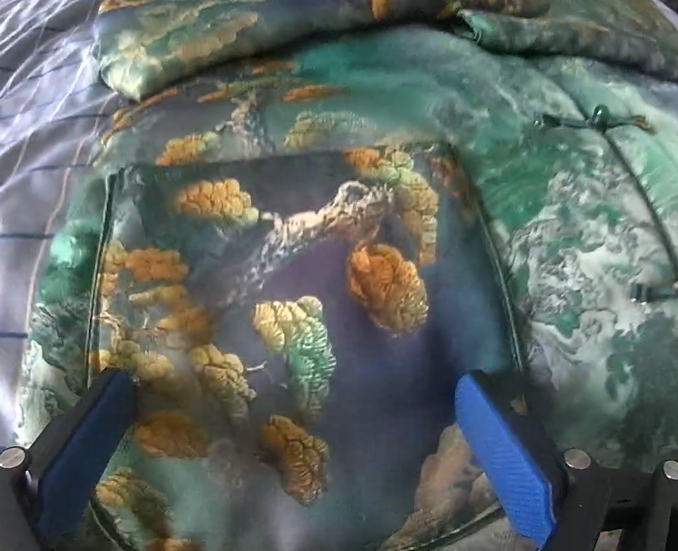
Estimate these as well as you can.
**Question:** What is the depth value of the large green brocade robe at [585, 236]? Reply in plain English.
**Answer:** The camera is 13.7 centimeters from the large green brocade robe at [585, 236].

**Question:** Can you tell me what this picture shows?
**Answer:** An open gripper with blue pads is over a green garment patterned with trees and orange foliage, lying on a striped cloth.

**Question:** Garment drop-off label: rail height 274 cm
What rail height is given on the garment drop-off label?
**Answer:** 274 cm

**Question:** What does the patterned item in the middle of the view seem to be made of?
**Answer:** Shiny woven fabric

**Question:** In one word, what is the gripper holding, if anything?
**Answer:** Nothing

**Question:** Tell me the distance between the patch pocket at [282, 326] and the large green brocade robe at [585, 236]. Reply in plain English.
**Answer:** ~12.0 centimeters

